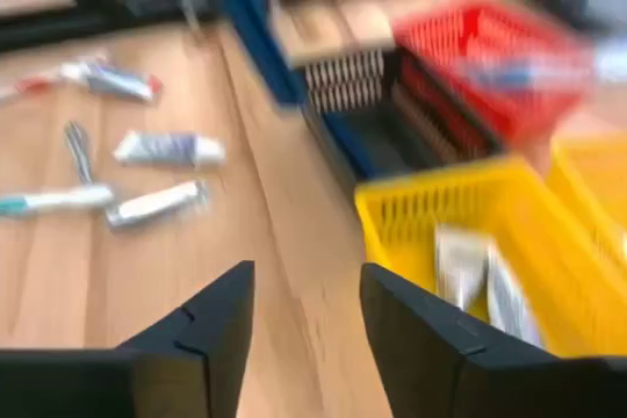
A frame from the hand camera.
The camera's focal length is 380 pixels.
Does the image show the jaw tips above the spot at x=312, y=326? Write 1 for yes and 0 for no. 1.
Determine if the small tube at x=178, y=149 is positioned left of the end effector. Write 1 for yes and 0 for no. 1
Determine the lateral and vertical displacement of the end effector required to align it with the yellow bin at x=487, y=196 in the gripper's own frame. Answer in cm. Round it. The gripper should go 13 cm right and 2 cm down.
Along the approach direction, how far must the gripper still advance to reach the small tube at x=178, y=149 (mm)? Roughly 227 mm ahead of the tips.
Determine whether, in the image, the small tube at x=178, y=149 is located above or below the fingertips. In the image, the small tube at x=178, y=149 is above the fingertips.
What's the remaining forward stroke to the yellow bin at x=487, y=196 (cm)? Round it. Estimated 14 cm.
